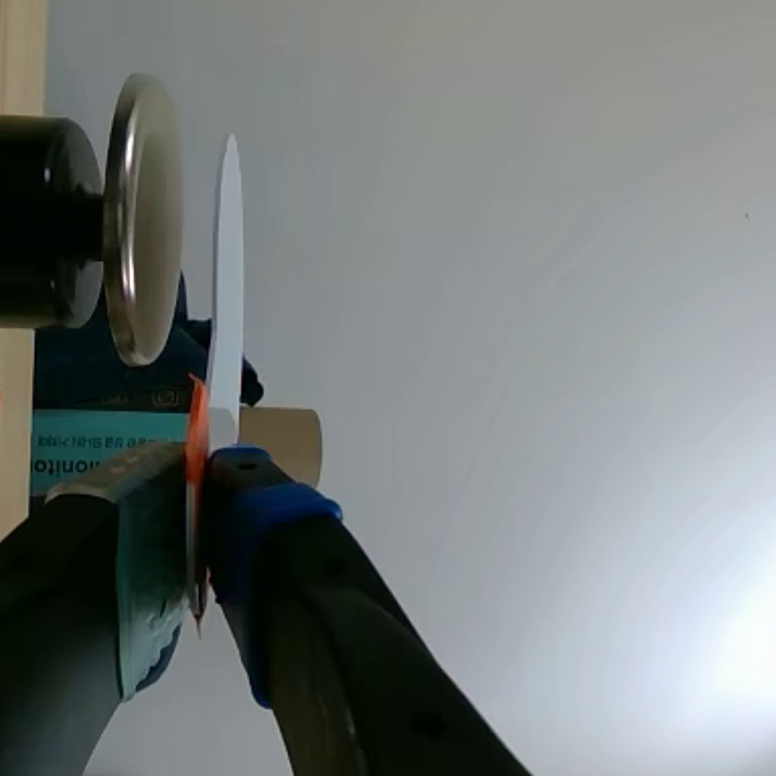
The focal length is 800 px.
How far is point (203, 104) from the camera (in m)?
0.86
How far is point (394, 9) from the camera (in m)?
0.80
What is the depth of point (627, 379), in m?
1.08
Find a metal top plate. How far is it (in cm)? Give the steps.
Pixel: (136, 219)
Endpoints: (138, 365), (147, 76)
Size in pixels = sqrt((147 - 138)^2 + (365 - 76)^2) = 289 px
Actual size: about 4.7 cm
Depth = focal length * actual size / size in pixels = 800 * 4.7 / 289 = 13.0 cm
